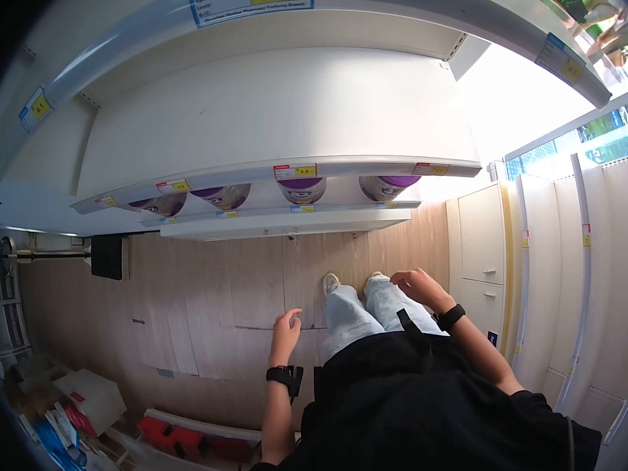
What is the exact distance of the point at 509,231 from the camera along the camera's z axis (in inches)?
31.62

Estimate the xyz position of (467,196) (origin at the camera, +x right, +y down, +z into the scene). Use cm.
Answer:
(80.2, -21.0, 109.2)

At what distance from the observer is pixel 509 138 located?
1373 mm

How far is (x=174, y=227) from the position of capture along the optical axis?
2.584ft

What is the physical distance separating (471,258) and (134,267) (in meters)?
2.04

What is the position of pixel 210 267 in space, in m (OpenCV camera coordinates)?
(-0.591, 0.178, 1.305)

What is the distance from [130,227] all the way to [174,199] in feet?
0.76

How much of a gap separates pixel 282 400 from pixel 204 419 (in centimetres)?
157.8

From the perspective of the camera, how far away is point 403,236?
134.1cm

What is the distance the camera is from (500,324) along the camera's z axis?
797 mm

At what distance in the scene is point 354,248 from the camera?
1324 millimetres

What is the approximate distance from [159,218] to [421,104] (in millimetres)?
784

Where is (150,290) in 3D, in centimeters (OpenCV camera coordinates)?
(-107.0, 34.2, 129.6)

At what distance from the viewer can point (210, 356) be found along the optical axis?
1.25 metres

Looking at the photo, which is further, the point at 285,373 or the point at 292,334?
the point at 292,334

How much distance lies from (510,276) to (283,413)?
1.01 metres

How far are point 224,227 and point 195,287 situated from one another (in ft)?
2.35

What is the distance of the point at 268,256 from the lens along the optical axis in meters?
1.30

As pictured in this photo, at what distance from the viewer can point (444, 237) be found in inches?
53.35
